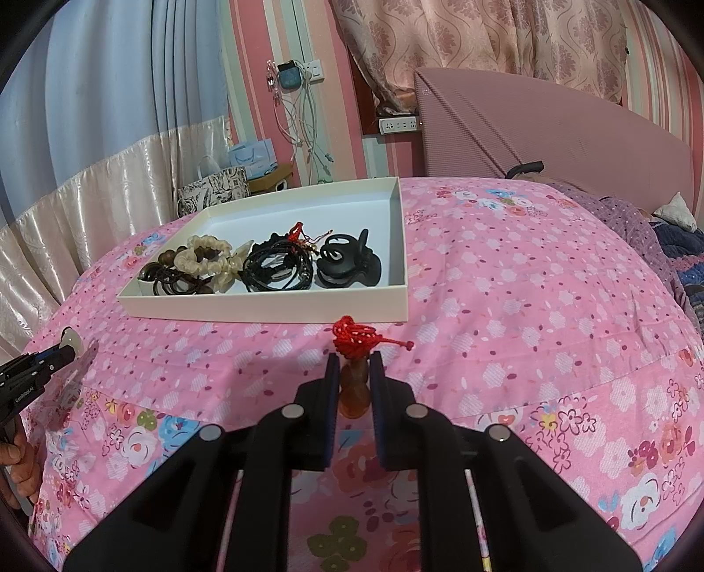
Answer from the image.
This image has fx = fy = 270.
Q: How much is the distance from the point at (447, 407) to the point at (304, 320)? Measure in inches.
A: 4.8 inches
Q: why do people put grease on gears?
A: it cuts down friction and wear so the gears turn smoothly and last longer.
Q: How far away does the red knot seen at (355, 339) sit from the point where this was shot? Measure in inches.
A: 4.9 inches
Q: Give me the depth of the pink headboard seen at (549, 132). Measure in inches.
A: 27.9 inches
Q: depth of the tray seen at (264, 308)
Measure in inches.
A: 7.9 inches
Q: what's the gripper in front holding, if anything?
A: a brownish beaded thing with red cord on top
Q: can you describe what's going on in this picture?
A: it's a bedroom with a bed covered in a pink floral sheet, with striped wallpaper and curtains behind it. an open white box on the bed holds hair ties, dark cords and other small items. a black gripper reaches in from the bottom, and part of another one with a hand shows at the left edge.
